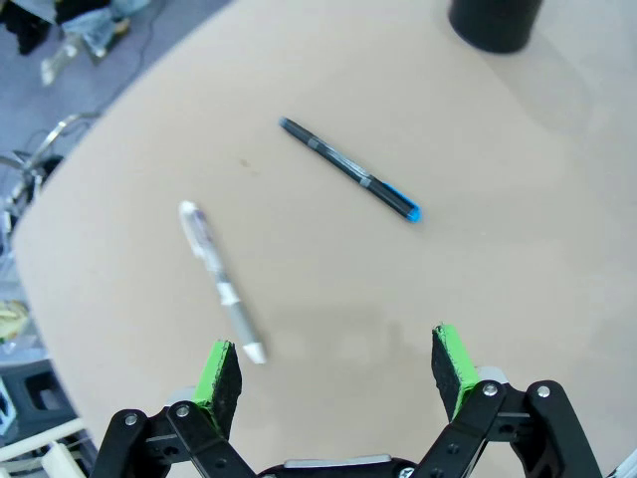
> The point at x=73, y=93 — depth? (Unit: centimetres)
157.4 cm.
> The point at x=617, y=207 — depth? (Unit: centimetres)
22.4 cm.
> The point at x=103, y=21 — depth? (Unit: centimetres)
138.6 cm.
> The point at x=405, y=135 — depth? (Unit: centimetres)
26.7 cm.
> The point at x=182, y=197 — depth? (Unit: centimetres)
30.0 cm.
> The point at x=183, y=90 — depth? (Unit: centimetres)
31.5 cm.
